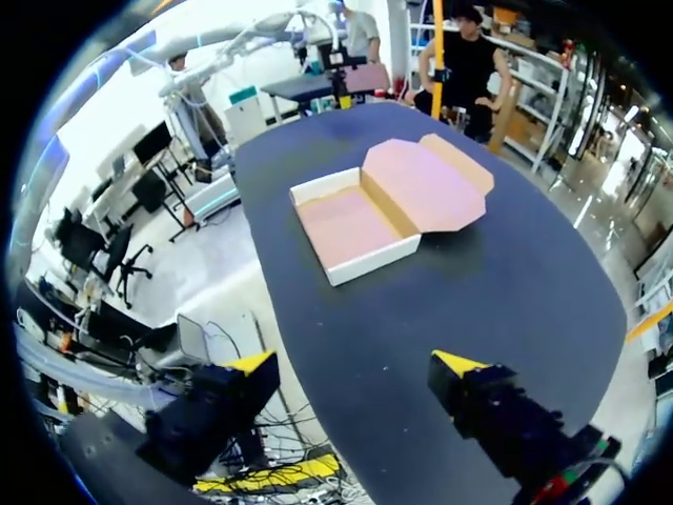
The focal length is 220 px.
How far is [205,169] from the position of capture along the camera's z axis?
4.316 ft

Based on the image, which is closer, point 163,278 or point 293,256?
point 293,256

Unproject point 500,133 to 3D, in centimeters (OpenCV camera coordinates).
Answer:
(157.7, -145.3, 160.1)

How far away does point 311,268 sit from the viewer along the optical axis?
1.100ft

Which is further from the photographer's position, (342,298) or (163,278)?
(163,278)

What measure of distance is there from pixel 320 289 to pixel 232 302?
1073 millimetres

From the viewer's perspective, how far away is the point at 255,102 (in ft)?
6.327

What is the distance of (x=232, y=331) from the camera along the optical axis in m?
0.967

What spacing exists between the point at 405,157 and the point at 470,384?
1.330 ft

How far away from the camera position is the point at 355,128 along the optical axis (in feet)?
1.958

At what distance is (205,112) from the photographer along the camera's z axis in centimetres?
116.5

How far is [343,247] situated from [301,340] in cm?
15.6

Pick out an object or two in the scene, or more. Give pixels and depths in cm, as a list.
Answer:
- box [359, 226]: 36.8 cm

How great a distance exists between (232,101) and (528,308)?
3095mm

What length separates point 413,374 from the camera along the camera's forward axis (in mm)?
243

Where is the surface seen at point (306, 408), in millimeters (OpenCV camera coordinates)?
(-194, 597, 800)

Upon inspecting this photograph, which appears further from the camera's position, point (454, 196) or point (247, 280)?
point (247, 280)

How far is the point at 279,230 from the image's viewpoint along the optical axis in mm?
384
